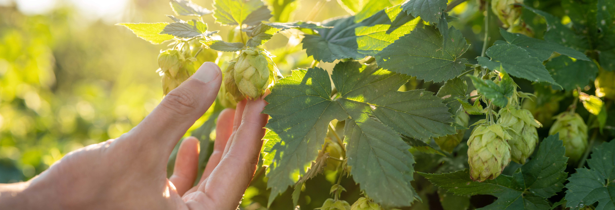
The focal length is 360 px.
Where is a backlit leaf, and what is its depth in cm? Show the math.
Position in the image: (149, 31)
Edges: (115, 24), (172, 37)
Apparent size = sqrt((172 - 115)^2 + (37 - 24)^2) = 58 px
Physical size: about 4.3 cm
Distance from the camera = focal length * physical size / apparent size = 360 * 4.3 / 58 = 26.7 cm
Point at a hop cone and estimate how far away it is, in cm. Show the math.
Position in the image: (488, 151)
Edges: (481, 181), (494, 124)
Apparent size = sqrt((494 - 481)^2 + (181 - 124)^2) = 58 px
Physical size: about 3.5 cm
Distance from the camera = focal length * physical size / apparent size = 360 * 3.5 / 58 = 21.7 cm
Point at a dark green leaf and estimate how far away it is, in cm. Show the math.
Position in the image: (357, 104)
Edges: (263, 111), (453, 132)
Apparent size = sqrt((453 - 263)^2 + (132 - 111)^2) = 191 px
Physical size: about 12.7 cm
Distance from the camera = focal length * physical size / apparent size = 360 * 12.7 / 191 = 23.9 cm
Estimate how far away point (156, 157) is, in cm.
22.1
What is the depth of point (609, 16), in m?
0.293
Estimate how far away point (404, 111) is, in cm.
23.9
